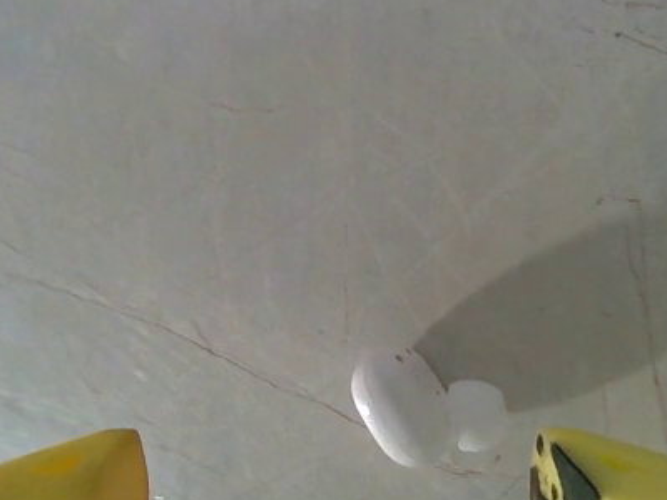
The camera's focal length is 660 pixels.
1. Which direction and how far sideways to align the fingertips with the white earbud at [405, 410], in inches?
Right 0.5 inches
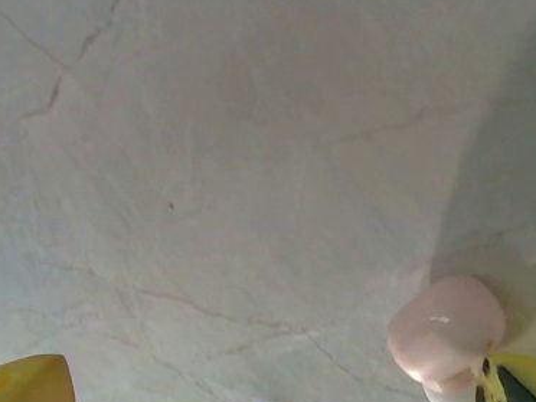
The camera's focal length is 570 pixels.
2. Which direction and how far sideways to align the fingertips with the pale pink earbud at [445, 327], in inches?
Right 1.2 inches
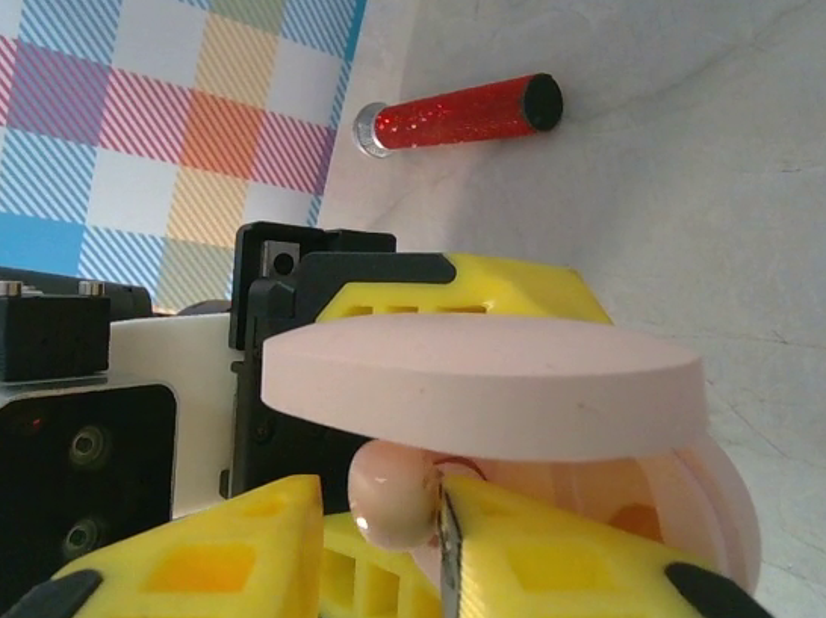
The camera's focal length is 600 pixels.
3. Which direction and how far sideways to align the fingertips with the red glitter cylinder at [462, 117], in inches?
Right 2.5 inches
